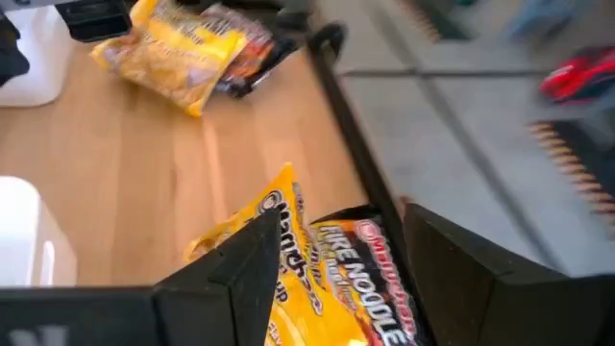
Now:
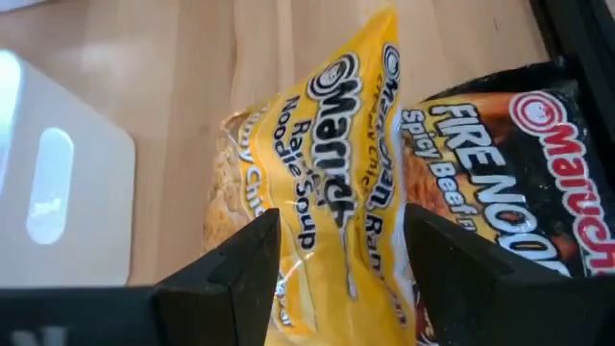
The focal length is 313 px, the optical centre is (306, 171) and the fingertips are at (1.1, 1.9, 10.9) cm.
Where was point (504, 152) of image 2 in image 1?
[357, 251]
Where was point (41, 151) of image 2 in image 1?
[43, 256]
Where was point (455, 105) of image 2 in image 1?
[330, 226]
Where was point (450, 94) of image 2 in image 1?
[327, 220]
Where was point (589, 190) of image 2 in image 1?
[393, 268]
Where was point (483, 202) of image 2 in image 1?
[351, 278]
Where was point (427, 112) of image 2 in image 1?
[318, 230]
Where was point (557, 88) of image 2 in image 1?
[374, 218]
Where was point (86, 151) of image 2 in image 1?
[59, 259]
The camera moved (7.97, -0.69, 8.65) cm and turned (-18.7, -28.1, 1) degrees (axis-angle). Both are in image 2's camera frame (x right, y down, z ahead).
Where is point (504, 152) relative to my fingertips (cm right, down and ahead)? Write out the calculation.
In image 1: (357, 251)
Lens distortion: small, but the point shifts too little to triangulate reliably
Depth by eye: about 13.3 cm
Right of the camera = (x - centre x) * depth / focal length = (504 - 306) * 13.3 / 313 = 8.4 cm
Down from the camera = (y - centre y) * depth / focal length = (152 - 171) * 13.3 / 313 = -0.8 cm
From the fingertips = (right, down, depth) - fingertips = (8.4, -0.8, 13.3) - (1.1, 1.9, 10.9) = (7.3, -2.7, 2.4) cm
Between the fingers? no
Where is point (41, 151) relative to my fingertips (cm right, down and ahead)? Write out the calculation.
In image 1: (43, 256)
Lens distortion: small
With the camera's turn undone = (43, 256) rotated by (18.7, 28.1, -1) degrees = (244, 146)
Parallax in x = 244 - 41 = 203 px
Pixels from centre = 244 - 306 = -62 px
Depth = (focal length * move right - pixels from centre * move ahead) / parallax = (313 * 7.97 - (-62) * 8.65) / 203 = (2494.61 - (-536.3)) / 203 = 3030.91 / 203 = 14.9 cm
Right of the camera: about -12.8 cm
Down from the camera: about -1.0 cm
From the fingertips = (right, down, depth) - fingertips = (-12.8, -1.0, 14.9) - (1.1, 1.9, 10.9) = (-13.9, -2.9, 4.0) cm
Between the fingers? no
